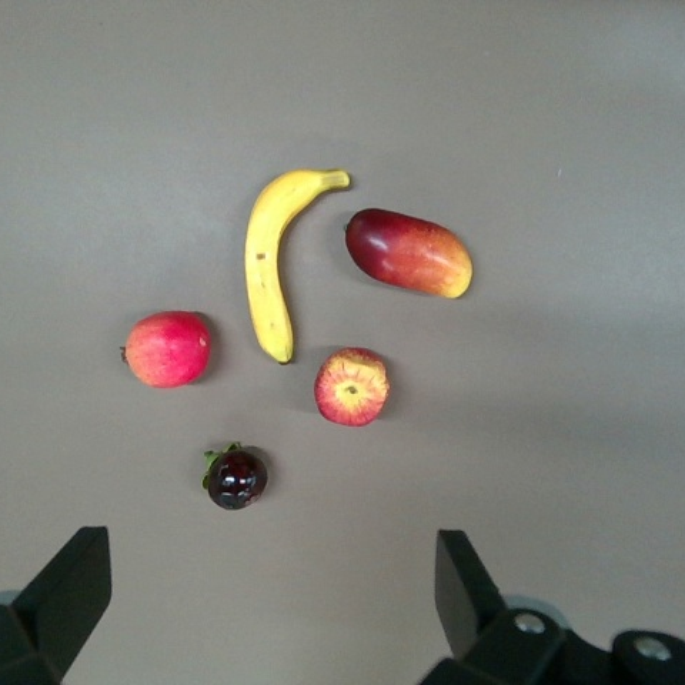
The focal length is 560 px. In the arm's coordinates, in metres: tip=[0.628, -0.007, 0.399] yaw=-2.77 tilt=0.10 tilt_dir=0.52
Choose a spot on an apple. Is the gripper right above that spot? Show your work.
Apple: at (351, 381)
Spot straight below the gripper: (334, 378)
Offset right in the image ≈ 0.016 m
Offset up in the image ≈ -0.004 m
Image right, in the arm's axes = (cos(yaw), sin(yaw)) = (cos(-2.77), sin(-2.77)) = (-0.932, -0.363)
Image up, in the arm's axes = (-sin(yaw), cos(yaw)) = (0.363, -0.932)
Move = offset right · image right + offset up · image up = 0.016 · (-0.932, -0.363) + (-0.004) · (0.363, -0.932) = (-0.016, -0.002) m
Goal = tip + move = (0.628, -0.007) + (-0.016, -0.002) = (0.612, -0.009) m
Length of the move = √((-0.016)² + (-0.002)²) = 0.016 m
Lined up (within 0.02 m)? 0.016 < 0.02, so yes
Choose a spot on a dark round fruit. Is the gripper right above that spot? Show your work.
Dark round fruit: at (237, 477)
Spot straight below the gripper: (334, 378)
Offset right in the image ≈ -0.098 m
Offset up in the image ≈ -0.102 m
Image right, in the arm's axes = (cos(yaw), sin(yaw)) = (cos(-2.77), sin(-2.77)) = (-0.932, -0.363)
Image up, in the arm's axes = (-sin(yaw), cos(yaw)) = (0.363, -0.932)
Move = offset right · image right + offset up · image up = -0.098 · (-0.932, -0.363) + (-0.102) · (0.363, -0.932) = (0.054, 0.131) m
Goal = tip + move = (0.628, -0.007) + (0.054, 0.131) = (0.682, 0.124) m
Length of the move = √(0.054² + 0.131²) = 0.142 m
Lined up (within 0.02 m)? 0.142 ≥ 0.02, so no
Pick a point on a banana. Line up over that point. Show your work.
Banana: at (291, 191)
Spot straight below the gripper: (334, 378)
Offset right in the image ≈ -0.038 m
Offset up in the image ≈ 0.169 m
Image right, in the arm's axes = (cos(yaw), sin(yaw)) = (cos(-2.77), sin(-2.77)) = (-0.932, -0.363)
Image up, in the arm's axes = (-sin(yaw), cos(yaw)) = (0.363, -0.932)
Move = offset right · image right + offset up · image up = -0.038 · (-0.932, -0.363) + 0.169 · (0.363, -0.932) = (0.097, -0.144) m
Goal = tip + move = (0.628, -0.007) + (0.097, -0.144) = (0.725, -0.151) m
Length of the move = √(0.097² + (-0.144)²) = 0.174 m
Lined up already (within 0.02 m)? 0.174 ≥ 0.02, so no
